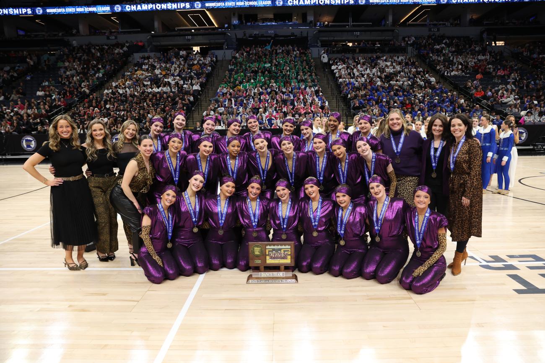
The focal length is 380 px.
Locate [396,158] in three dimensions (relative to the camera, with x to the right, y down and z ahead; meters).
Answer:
(1.47, -0.27, 4.55)

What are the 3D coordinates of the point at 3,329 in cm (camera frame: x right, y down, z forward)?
(-233, 129, 333)

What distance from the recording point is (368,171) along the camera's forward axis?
14.8 feet

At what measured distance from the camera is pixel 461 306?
11.8 feet

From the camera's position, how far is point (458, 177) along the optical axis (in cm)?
414

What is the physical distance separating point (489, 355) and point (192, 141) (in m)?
4.33

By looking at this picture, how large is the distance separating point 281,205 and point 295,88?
14.3m

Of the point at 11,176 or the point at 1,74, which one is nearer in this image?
the point at 11,176

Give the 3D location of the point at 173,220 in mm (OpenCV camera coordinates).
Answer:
(-1119, 437, 4348)

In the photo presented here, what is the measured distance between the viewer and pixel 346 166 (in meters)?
4.57

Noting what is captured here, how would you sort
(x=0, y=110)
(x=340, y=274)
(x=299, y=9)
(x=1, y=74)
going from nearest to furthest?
(x=340, y=274) < (x=0, y=110) < (x=1, y=74) < (x=299, y=9)

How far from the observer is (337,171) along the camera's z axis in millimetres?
4645

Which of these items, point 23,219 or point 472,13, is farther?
point 472,13

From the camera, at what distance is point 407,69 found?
2031 centimetres

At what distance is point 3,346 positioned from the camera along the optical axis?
3076mm

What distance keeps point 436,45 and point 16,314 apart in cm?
2612

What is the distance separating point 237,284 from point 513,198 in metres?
6.69

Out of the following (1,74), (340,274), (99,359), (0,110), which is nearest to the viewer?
(99,359)

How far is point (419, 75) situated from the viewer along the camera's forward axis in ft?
63.9

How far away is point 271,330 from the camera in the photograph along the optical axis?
10.6 ft

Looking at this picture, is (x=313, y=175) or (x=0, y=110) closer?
(x=313, y=175)

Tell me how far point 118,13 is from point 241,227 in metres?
30.1

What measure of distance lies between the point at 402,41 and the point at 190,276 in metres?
25.5
